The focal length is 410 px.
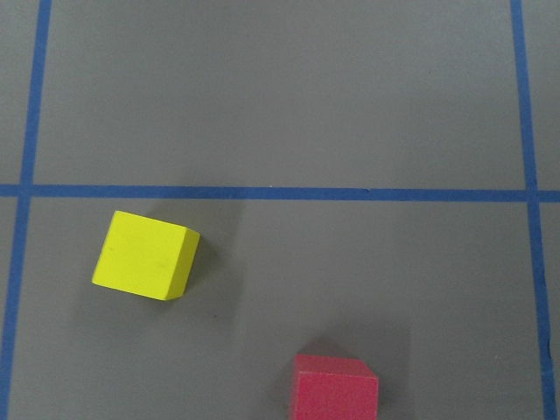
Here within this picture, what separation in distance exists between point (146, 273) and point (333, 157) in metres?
0.165

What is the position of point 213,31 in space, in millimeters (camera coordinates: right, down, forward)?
(-55, -149, 335)

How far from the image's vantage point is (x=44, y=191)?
0.315 m

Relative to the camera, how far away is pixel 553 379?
306 millimetres

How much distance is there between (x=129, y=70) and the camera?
330mm

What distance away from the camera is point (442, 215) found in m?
0.320

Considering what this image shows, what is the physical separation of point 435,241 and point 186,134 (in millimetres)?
213

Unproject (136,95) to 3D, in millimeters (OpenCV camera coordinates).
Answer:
(-115, -93, 327)

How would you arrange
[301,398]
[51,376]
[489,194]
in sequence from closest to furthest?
[301,398]
[51,376]
[489,194]

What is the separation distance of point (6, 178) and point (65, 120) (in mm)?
63

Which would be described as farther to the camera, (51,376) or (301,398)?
(51,376)

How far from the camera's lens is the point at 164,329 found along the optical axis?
0.303 meters

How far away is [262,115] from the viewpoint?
32.7 cm

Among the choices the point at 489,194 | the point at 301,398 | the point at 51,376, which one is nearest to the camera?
the point at 301,398

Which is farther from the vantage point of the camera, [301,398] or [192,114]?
[192,114]

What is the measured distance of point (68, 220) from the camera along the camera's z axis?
1.026 feet

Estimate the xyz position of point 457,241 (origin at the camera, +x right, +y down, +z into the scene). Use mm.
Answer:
(138, 24, 317)

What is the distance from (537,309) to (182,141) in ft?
1.005

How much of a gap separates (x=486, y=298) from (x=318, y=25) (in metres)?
0.257

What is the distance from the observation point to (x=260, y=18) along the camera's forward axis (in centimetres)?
33.8

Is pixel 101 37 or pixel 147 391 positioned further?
pixel 101 37

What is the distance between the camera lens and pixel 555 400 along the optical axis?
303mm

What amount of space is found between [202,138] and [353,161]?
0.121 m
